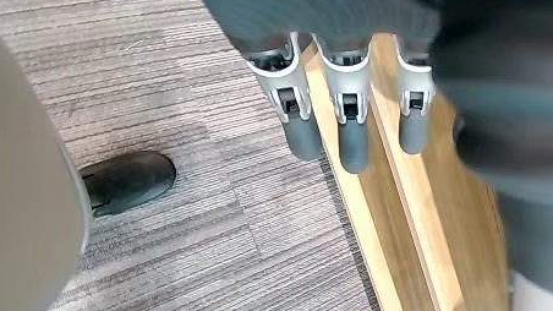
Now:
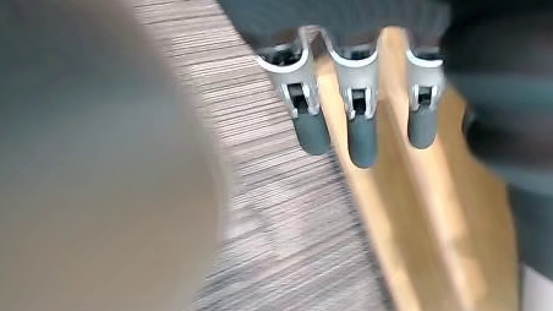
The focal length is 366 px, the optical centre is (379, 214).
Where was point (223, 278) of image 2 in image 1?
[203, 276]
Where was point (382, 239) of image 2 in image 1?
[368, 242]
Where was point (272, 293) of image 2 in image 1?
[254, 292]
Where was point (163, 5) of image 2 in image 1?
out of view
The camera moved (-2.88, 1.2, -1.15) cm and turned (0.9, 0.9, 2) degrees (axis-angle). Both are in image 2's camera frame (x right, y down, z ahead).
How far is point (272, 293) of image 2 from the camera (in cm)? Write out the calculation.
Same point in image 1: (254, 292)
Lens distortion: small
Without the rotation = (254, 292) rotated by (-0.9, -0.9, -2) degrees = (250, 303)
Disparity in x = 250 − 272 = -22 px
Pixels from centre = 250 − 379 = -129 px
Depth = (focal length × move right − pixels from centre × move ahead) / disparity = (366 × (-2.88) − (-129) × (-1.15)) / (-22) = (-1054.08 − 148.35) / (-22) = -1202.43 / (-22) = 54.7 cm
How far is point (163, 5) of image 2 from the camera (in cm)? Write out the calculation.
Same point in image 1: out of view, so can't triangulate
Depth by eye ≈ 47.3 cm
